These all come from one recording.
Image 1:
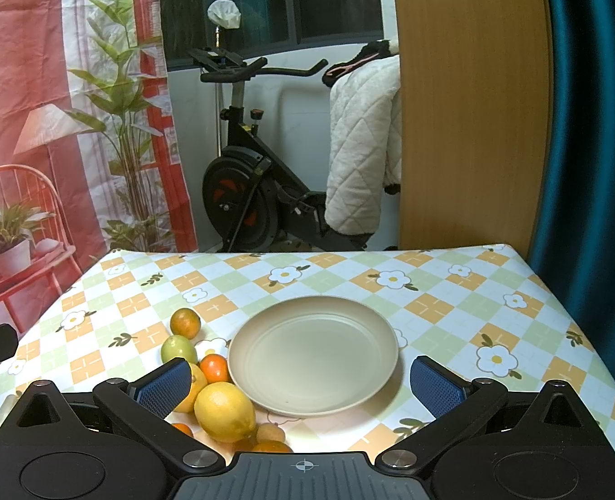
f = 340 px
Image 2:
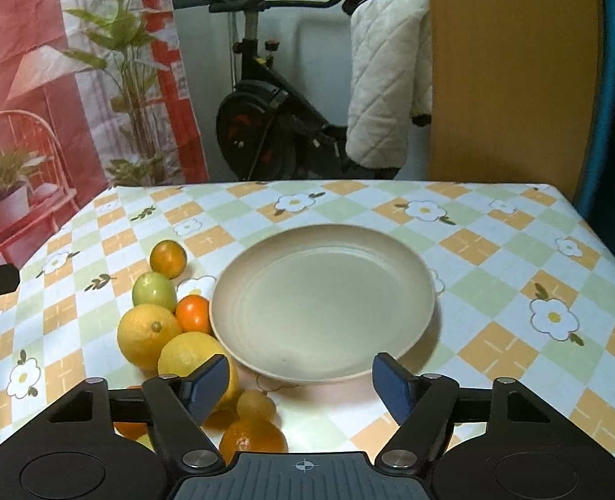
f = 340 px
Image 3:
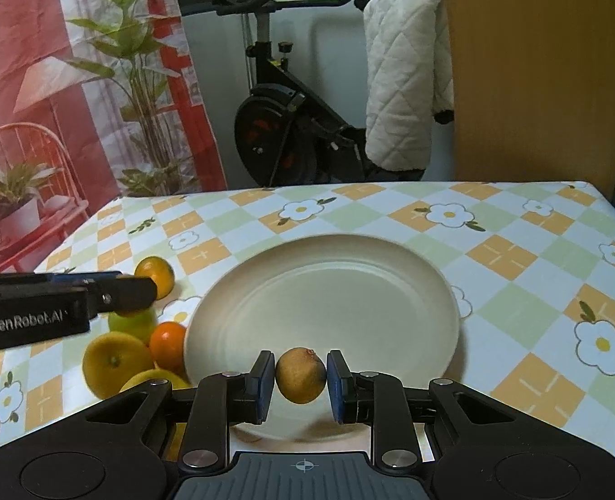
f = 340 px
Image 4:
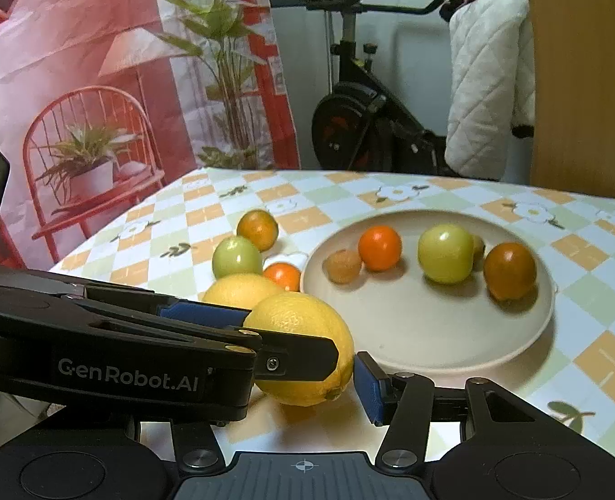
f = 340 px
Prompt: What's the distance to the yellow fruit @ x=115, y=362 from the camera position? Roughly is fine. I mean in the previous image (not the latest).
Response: 0.19 m

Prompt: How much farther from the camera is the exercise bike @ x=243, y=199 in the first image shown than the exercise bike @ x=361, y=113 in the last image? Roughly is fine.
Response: 0.22 m

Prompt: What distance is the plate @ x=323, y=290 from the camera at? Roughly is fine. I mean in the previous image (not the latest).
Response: 0.28 m

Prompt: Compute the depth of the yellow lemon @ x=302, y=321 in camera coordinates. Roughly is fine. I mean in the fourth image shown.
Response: 0.14 m

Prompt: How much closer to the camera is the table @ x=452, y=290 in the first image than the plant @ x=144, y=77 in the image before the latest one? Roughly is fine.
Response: 0.39 m

